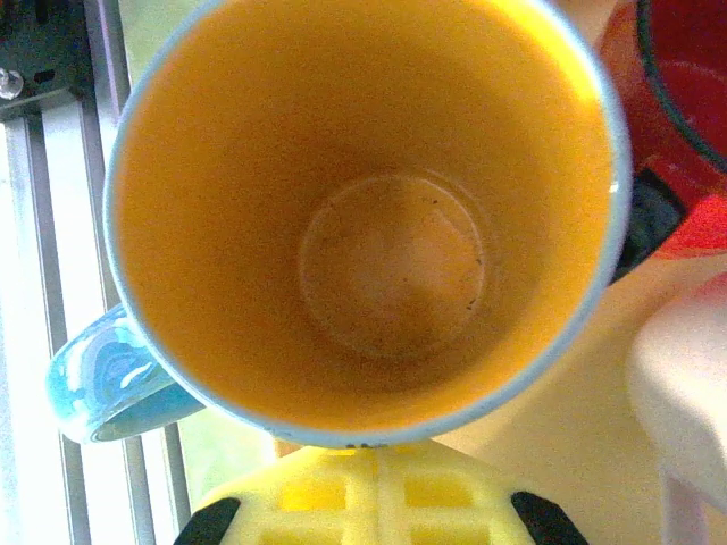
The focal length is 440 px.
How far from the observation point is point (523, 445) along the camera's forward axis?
0.553ft

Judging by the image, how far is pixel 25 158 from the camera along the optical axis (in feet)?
0.71

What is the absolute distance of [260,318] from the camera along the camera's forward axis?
0.337 feet

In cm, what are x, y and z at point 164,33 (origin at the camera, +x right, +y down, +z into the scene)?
(-9.9, -11.7, 21.3)

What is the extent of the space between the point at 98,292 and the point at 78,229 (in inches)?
1.28

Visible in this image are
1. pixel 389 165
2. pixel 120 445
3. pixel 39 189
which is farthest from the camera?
pixel 39 189

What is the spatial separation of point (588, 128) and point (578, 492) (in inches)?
5.93

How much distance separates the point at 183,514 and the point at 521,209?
0.18m

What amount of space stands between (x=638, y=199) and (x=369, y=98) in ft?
0.22

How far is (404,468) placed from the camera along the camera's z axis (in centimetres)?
7.1

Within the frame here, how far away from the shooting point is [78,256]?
207mm

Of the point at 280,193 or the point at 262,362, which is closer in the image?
the point at 262,362

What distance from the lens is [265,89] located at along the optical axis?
0.09 m

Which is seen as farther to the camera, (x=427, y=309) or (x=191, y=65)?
(x=427, y=309)

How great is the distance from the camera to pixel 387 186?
0.458 ft

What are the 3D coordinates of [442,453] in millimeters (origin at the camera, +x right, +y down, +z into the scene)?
(13, 31, 76)

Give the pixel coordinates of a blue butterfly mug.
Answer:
[364,217]

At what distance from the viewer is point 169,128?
79mm
